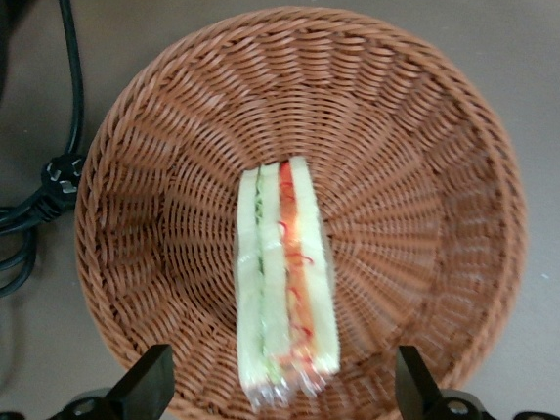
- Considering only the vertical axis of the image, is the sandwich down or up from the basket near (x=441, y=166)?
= down
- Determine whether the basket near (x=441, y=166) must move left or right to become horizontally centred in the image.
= left
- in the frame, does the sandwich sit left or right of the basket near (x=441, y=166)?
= left
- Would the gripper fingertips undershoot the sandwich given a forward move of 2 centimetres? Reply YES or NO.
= YES
